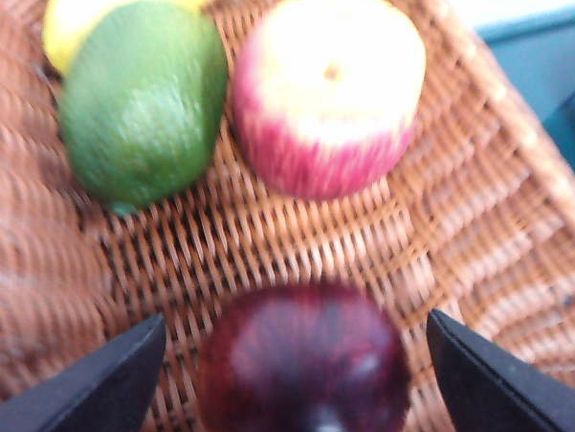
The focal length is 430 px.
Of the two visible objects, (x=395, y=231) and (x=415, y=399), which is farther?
(x=395, y=231)

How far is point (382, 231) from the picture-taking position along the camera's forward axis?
0.637ft

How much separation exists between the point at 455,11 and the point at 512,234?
9.2 centimetres

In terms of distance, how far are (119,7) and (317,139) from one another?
0.09 m

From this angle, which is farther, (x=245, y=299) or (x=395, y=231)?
(x=395, y=231)

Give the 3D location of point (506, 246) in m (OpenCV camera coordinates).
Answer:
(0.083, 0.012, 0.163)

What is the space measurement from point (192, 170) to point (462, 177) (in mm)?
106

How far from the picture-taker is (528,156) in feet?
0.50

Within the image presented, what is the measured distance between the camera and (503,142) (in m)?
0.16

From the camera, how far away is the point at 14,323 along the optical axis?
0.12m

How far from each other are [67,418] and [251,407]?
0.04 meters

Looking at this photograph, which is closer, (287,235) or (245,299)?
(245,299)

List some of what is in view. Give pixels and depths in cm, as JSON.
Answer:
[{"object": "wicker basket", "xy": [481, 229], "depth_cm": 17.0}, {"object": "plum", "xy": [305, 367], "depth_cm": 10.7}, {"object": "red-and-yellow apple", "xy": [329, 89], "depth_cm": 14.0}, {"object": "yellow fruit", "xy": [80, 17], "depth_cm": 17.4}, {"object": "green fruit", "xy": [143, 101], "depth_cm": 14.6}]

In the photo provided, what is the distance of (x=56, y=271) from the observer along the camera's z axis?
5.83 inches

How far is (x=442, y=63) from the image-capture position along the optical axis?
175mm

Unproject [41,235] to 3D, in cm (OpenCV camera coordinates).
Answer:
(-8.3, 0.6, 14.9)

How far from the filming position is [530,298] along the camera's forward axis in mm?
158

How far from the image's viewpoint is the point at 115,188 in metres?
0.15
